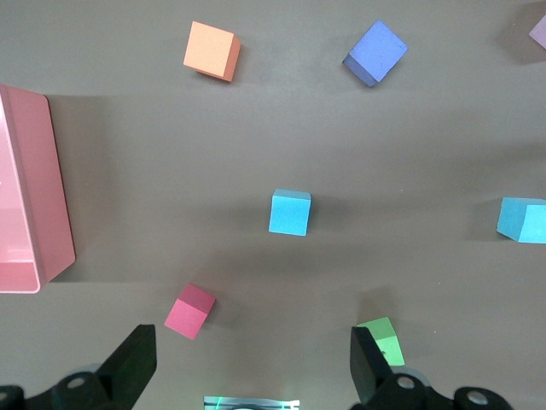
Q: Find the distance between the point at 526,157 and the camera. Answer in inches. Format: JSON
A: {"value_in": 20.9}
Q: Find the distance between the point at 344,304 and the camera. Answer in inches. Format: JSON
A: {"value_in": 24.0}
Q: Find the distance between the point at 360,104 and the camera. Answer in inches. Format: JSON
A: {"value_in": 20.7}
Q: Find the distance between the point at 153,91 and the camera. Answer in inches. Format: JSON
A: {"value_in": 21.2}
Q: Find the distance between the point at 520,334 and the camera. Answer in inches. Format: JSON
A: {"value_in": 23.8}
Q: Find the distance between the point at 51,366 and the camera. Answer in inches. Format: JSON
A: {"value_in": 26.8}
